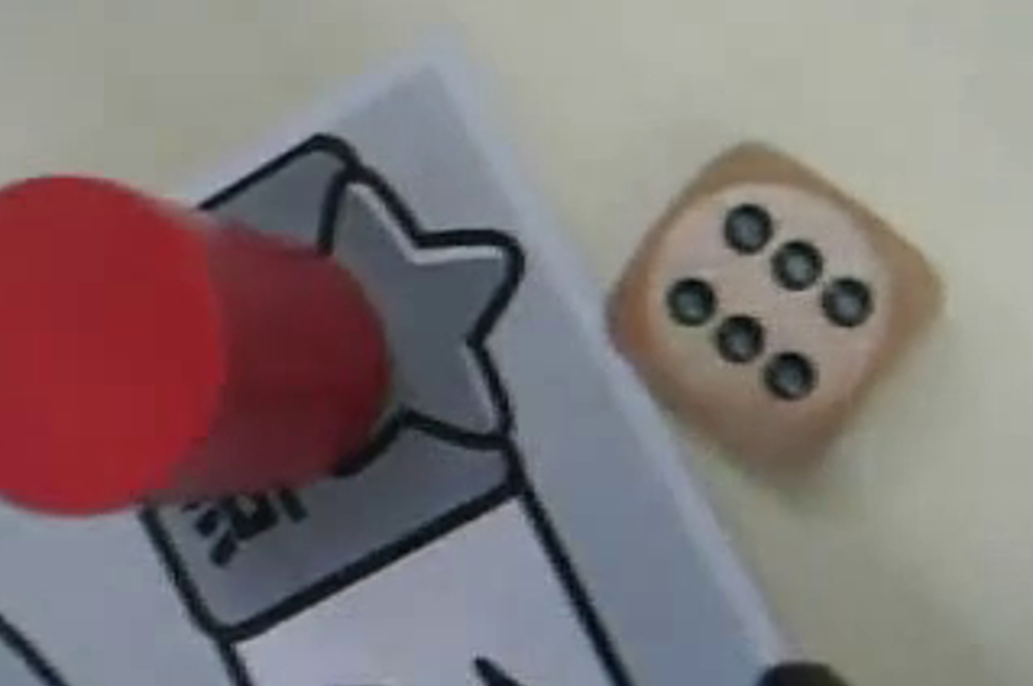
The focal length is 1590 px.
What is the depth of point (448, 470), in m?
0.207
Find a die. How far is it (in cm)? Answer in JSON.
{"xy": [765, 302], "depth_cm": 17.0}
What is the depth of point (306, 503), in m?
0.211
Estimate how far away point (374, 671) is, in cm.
20.9
